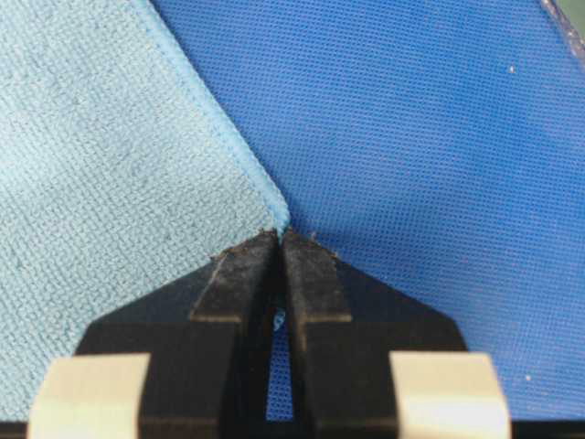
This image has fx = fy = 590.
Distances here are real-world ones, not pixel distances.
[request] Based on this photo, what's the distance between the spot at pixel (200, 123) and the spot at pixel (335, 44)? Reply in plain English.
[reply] Measured in 3D, the distance from the spot at pixel (200, 123) to the spot at pixel (335, 44) is 4.4 cm.
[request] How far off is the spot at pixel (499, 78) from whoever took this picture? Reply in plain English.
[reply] From the lens, the spot at pixel (499, 78) is about 16.4 cm away.
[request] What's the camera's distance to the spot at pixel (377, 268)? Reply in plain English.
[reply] The spot at pixel (377, 268) sits 16.3 cm from the camera.
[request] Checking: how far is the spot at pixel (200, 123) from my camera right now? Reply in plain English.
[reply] Measured from the camera, the spot at pixel (200, 123) is 17.0 cm away.
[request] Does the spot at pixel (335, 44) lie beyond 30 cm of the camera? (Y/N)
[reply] N
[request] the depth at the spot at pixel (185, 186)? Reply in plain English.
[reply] The depth at the spot at pixel (185, 186) is 16.8 cm.
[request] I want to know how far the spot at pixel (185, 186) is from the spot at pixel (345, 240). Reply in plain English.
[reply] A string stretched from the spot at pixel (185, 186) to the spot at pixel (345, 240) would measure 4.8 cm.
